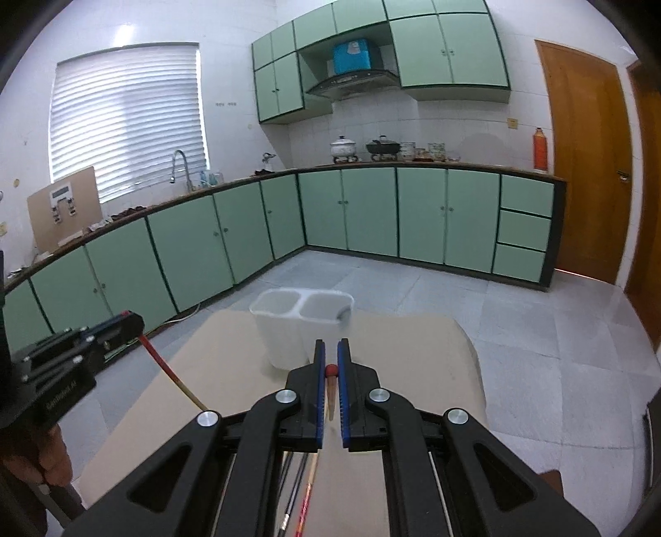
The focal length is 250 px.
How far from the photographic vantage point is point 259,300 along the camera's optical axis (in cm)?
39.6

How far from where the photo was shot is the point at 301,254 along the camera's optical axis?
2395 mm

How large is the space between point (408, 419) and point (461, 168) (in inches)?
67.29

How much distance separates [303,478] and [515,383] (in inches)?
39.53

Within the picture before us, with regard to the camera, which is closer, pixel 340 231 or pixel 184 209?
pixel 184 209

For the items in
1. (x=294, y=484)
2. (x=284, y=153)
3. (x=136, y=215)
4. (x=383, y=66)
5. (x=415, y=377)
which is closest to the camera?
(x=294, y=484)

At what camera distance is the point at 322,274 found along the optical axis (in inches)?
76.45

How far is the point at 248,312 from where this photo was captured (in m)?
0.589

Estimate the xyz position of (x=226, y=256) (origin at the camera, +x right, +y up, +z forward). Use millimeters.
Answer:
(-744, 179, 1703)

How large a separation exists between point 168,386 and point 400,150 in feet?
6.883

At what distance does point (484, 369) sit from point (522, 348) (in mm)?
285

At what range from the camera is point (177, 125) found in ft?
5.141

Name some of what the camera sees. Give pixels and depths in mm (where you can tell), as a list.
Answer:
- faucet (189, 184): 1715 mm
- blinds (128, 116)
- wooden door (587, 161)

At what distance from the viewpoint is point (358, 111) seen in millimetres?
2058

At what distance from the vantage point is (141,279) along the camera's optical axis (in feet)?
4.072

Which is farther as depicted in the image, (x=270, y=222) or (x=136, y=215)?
(x=270, y=222)

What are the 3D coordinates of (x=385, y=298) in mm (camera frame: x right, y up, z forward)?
(338, -103, 1541)

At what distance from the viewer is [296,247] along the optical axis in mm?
2348
